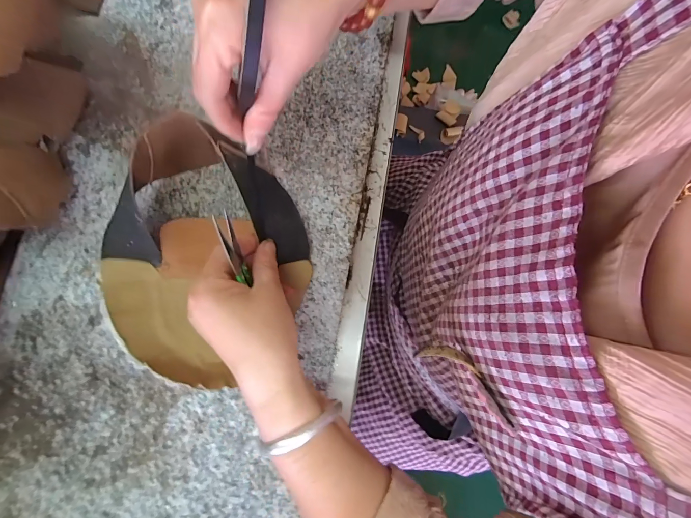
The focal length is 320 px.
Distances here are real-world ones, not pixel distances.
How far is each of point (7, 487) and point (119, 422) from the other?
10.2 centimetres

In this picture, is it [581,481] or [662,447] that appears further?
[581,481]

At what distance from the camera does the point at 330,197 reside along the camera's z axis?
304 mm

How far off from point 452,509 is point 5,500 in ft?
2.03

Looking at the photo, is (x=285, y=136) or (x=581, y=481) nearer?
(x=581, y=481)

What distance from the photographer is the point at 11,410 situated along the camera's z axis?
27.4cm

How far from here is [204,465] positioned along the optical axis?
268 millimetres

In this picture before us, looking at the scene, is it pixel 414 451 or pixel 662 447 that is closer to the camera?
pixel 662 447

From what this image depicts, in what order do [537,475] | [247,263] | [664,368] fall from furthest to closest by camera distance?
1. [247,263]
2. [537,475]
3. [664,368]

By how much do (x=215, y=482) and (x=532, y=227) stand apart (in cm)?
30.5

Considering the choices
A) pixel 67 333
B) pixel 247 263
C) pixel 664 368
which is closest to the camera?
pixel 664 368

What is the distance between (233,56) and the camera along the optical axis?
0.18m

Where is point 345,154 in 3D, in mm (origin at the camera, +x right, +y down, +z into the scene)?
(0, -102, 311)

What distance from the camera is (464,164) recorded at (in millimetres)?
238

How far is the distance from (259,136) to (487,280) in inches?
6.90

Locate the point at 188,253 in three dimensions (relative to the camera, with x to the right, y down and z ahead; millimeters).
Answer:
(-136, -5, 277)

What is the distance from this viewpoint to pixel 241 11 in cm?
17.2

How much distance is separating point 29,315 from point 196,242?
0.535 ft

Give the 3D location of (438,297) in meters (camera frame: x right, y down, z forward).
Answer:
(0.079, 0.033, 0.270)

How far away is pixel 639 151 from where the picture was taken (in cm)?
13.6

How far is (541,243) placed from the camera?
0.515 ft

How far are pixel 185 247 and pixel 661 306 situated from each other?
1.018ft

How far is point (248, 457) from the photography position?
26.9 cm
